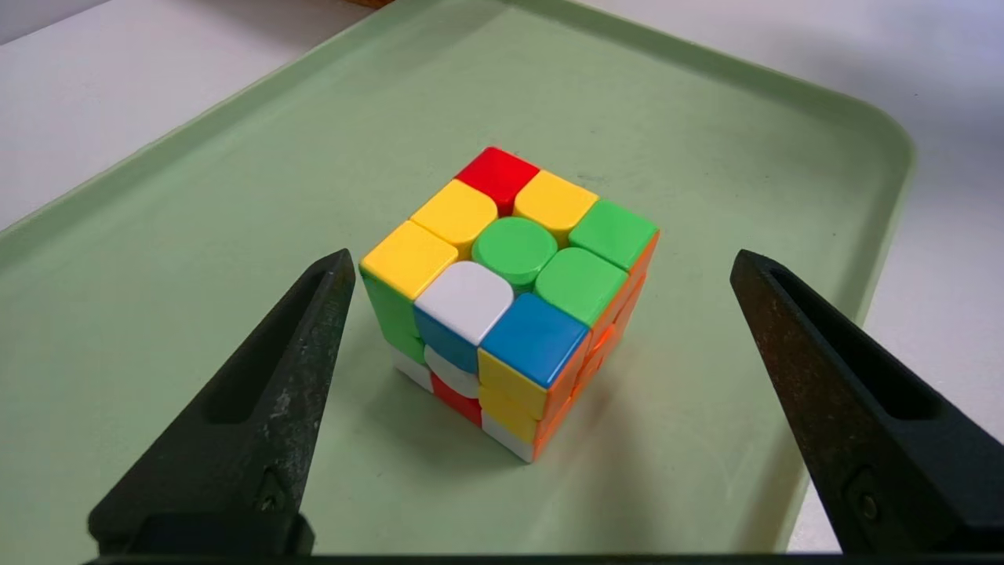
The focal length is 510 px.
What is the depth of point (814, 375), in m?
0.09
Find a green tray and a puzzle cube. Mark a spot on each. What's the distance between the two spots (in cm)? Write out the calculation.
Green tray: pixel (158, 236), depth ≈ 19.6 cm
Puzzle cube: pixel (510, 301), depth ≈ 11.5 cm
Difference in the image plane ≈ 13.7 cm
Depth difference = 19.6 − 11.5 = 8.1 cm
Distance = √(difference in the image plane² + depth difference²) = √(13.7² + 8.1²) = 15.9 cm
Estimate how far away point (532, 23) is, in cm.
28.9
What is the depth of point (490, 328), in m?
0.11
